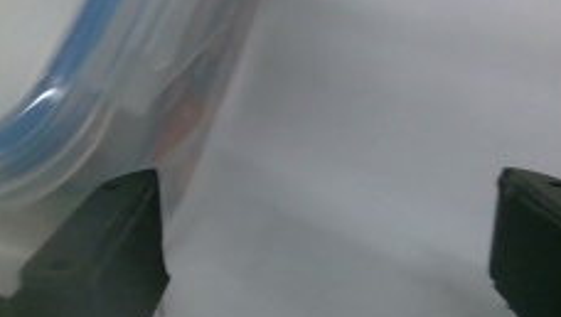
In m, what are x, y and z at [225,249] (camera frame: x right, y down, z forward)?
(-0.014, 0.023, 0.133)

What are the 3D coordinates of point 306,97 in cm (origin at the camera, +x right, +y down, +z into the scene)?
(0.7, -1.7, 15.0)

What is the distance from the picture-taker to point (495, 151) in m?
0.14

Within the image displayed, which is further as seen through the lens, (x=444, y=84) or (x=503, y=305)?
(x=444, y=84)

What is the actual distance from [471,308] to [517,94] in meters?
0.06

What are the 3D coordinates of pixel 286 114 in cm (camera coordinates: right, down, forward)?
(0.2, -1.2, 14.8)

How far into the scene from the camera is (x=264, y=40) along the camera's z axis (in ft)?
0.53

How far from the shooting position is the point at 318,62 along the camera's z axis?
0.507ft

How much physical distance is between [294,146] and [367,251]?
0.04 m

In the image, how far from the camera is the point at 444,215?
129mm

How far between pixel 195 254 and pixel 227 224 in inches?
0.43

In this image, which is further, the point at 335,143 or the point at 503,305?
the point at 335,143

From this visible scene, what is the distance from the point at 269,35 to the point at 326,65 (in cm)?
2.1

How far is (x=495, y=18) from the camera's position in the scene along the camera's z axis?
15.2 centimetres

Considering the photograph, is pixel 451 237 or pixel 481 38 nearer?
pixel 451 237

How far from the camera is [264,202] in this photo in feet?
0.45

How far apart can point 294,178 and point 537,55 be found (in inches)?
2.92

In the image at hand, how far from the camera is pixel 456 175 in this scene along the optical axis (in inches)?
5.25

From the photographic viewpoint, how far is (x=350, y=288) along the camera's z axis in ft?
0.41

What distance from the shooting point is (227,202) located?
5.46 inches

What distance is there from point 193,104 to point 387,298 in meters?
0.07
